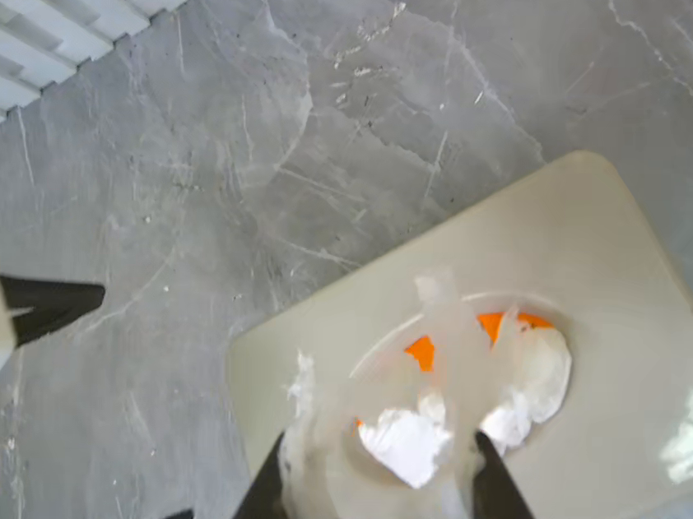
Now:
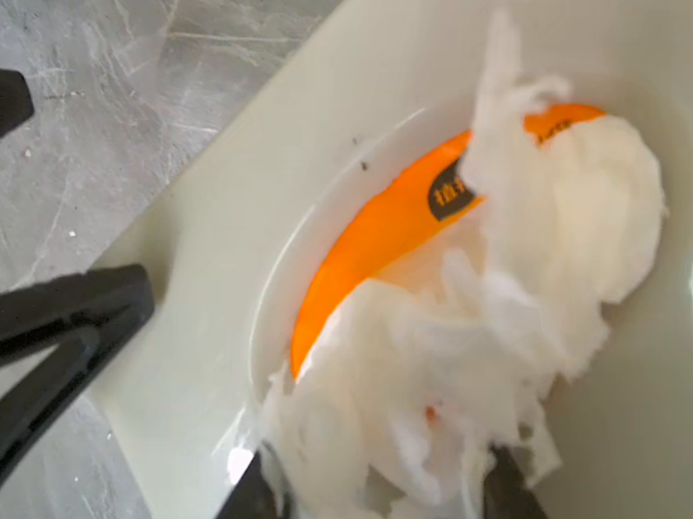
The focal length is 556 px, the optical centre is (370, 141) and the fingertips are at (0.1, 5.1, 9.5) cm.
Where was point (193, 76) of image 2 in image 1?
[290, 203]
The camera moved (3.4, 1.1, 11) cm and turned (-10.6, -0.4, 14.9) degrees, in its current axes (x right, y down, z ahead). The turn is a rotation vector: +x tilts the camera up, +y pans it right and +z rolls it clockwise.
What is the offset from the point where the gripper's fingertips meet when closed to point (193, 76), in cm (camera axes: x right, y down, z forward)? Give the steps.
In image 1: (290, 203)
Lens distortion: small
Corrected for the turn = (290, 203) rotated by (10.6, 0.4, -14.9) degrees = (300, 119)
Shift in x = 300 − 193 = 107 px
Pixels from centre = 300 − 370 = -70 px
Depth = (focal length × move right − pixels from centre × move ahead) / shift = (556 × 3.4 − (-70) × 11) / 107 = (1890.4 − (-770)) / 107 = 2660.4 / 107 = 24.9 cm
Right of the camera = (x − centre x) × depth / focal length = (193 − 370) × 24.9 / 556 = -7.9 cm
Down from the camera = (y − centre y) × depth / focal length = (76 − 141) × 24.9 / 556 = -2.9 cm
From the fingertips = (right, down, depth) − fingertips = (-7.9, -2.9, 24.9) − (0.1, 5.1, 9.5) = (-8.0, -8.0, 15.4) cm
If I closed now, would that point be between the fingertips? no
